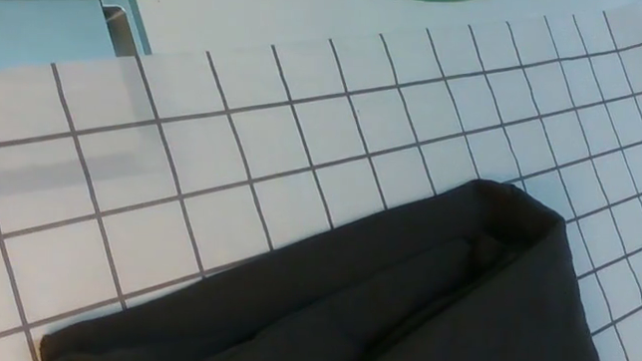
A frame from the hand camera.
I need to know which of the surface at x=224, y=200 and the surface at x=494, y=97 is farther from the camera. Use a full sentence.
As for the surface at x=224, y=200 and the surface at x=494, y=97, the farther away is the surface at x=494, y=97.

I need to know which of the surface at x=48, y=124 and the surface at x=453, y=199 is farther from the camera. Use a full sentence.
As for the surface at x=48, y=124 and the surface at x=453, y=199, the farther away is the surface at x=453, y=199.

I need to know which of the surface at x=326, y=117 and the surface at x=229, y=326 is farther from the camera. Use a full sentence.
As for the surface at x=326, y=117 and the surface at x=229, y=326, the farther away is the surface at x=326, y=117.

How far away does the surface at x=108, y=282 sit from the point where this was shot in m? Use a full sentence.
The distance from the camera to the surface at x=108, y=282 is 0.405 metres.

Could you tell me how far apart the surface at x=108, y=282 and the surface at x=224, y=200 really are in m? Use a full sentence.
The surface at x=108, y=282 and the surface at x=224, y=200 sit about 0.081 metres from each other.

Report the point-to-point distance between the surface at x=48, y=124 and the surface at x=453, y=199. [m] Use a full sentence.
The direct distance between the surface at x=48, y=124 and the surface at x=453, y=199 works out to 0.262 metres.

